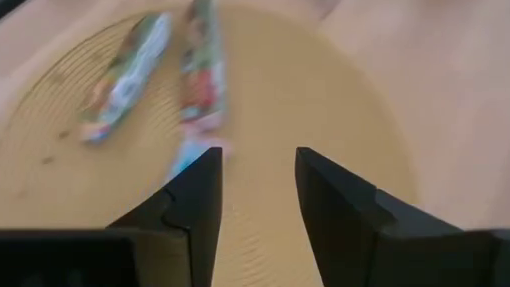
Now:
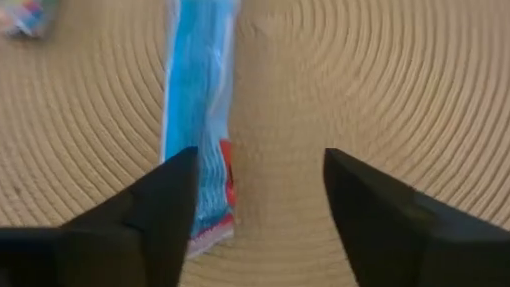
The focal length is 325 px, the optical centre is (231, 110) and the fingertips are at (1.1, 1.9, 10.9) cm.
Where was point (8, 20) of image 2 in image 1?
[87, 132]
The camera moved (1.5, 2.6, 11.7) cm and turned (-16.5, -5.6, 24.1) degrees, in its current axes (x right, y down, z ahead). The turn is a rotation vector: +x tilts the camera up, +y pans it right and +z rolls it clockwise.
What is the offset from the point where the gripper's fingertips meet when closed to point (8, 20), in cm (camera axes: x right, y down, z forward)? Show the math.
Same point in image 1: (87, 132)
Lens distortion: small
With the camera's turn undone = (87, 132) rotated by (16.5, 5.6, -24.1) degrees = (125, 90)
Shift in x = 125 - 8 = 117 px
Pixels from centre = 125 - 231 = -106 px
Depth = (focal length * move right - pixels from centre * move ahead) / shift = (325 * 1.5 - (-106) * 11.7) / 117 = (487.5 - (-1240.2)) / 117 = 1727.7 / 117 = 14.8 cm
Right of the camera ≈ -10.3 cm
Down from the camera ≈ -4.2 cm
Offset = (right, down, depth) - fingertips = (-10.3, -4.2, 14.8) - (1.1, 1.9, 10.9) = (-11.4, -6.1, 3.9) cm
If I closed now, would that point be between the fingertips? no
